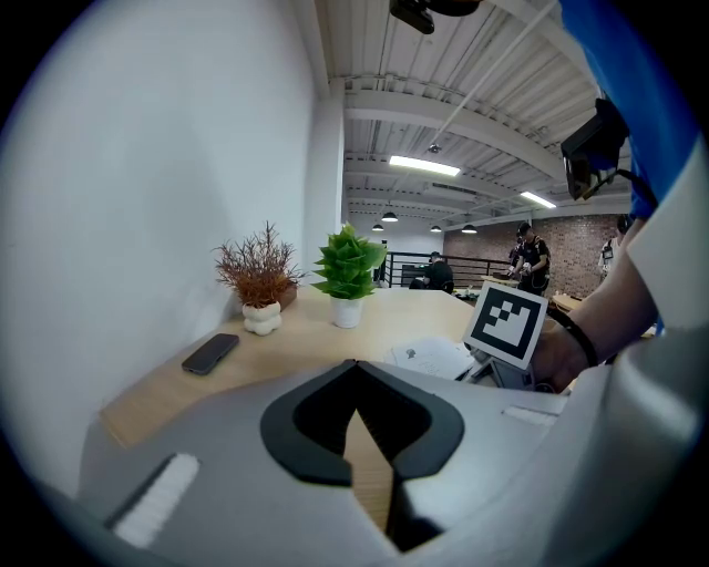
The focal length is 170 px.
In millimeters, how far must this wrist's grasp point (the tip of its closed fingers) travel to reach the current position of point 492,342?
117

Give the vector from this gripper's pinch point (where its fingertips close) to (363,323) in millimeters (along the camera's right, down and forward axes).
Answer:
(28, 88, 426)

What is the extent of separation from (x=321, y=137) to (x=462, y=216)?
4.794 m

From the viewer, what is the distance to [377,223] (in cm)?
484.0

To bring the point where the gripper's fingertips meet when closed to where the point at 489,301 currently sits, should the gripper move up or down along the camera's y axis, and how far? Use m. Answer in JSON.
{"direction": "up", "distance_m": 0.034}

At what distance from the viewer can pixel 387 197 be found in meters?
4.586

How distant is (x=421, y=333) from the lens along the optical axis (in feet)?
1.533

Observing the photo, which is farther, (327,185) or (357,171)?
(357,171)

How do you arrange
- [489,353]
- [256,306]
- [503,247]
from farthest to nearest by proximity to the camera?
[503,247] → [256,306] → [489,353]

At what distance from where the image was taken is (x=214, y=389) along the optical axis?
0.702 feet

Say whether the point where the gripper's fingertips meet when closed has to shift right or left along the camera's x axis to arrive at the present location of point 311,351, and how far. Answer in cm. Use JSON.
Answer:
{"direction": "left", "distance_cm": 10.6}

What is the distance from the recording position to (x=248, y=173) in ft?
1.746

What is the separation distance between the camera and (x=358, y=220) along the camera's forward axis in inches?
190.95

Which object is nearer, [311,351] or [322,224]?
[311,351]

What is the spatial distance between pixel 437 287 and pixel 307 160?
279.8cm

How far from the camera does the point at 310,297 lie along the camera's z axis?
31.34 inches

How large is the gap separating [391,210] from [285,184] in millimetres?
4432

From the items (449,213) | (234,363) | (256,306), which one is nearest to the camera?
(234,363)

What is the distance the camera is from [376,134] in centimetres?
227.2

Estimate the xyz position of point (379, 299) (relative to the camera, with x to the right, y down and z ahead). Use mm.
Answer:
(129, 90, 802)

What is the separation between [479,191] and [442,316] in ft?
14.385

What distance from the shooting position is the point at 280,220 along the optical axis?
0.893 meters

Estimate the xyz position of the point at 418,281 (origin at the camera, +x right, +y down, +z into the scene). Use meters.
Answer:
(1.318, 0.015, 3.236)

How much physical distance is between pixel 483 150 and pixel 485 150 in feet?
0.137

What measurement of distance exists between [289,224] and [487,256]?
16.818 feet

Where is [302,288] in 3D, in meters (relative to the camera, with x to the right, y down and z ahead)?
(-0.296, 0.044, 0.959)
